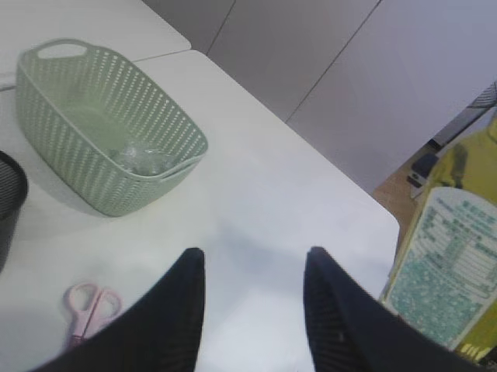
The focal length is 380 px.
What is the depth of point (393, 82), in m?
1.228
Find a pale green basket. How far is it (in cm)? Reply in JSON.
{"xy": [94, 87], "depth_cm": 53.3}
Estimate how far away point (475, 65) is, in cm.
111.7
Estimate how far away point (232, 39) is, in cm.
137.4
